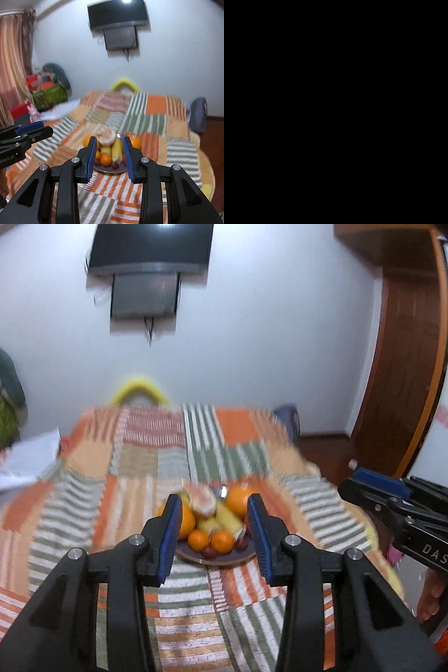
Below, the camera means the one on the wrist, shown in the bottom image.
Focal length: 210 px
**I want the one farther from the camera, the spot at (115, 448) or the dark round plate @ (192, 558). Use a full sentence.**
Between the dark round plate @ (192, 558) and the spot at (115, 448), the one that lies farther from the camera is the spot at (115, 448).

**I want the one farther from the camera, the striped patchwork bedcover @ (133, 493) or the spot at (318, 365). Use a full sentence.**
Between the spot at (318, 365) and the striped patchwork bedcover @ (133, 493), the one that lies farther from the camera is the spot at (318, 365).

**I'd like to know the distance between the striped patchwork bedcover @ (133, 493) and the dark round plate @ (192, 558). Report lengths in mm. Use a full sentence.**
The striped patchwork bedcover @ (133, 493) and the dark round plate @ (192, 558) sit about 199 mm from each other.

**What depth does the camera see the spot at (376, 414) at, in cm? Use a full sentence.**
From the viewpoint of this photo, the spot at (376, 414) is 169.0 cm away.

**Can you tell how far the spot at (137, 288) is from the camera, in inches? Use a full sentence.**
Relative to the camera, the spot at (137, 288) sits at a depth of 34.0 in.

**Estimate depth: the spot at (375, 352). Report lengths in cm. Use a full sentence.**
The spot at (375, 352) lies at roughly 155.5 cm from the camera.

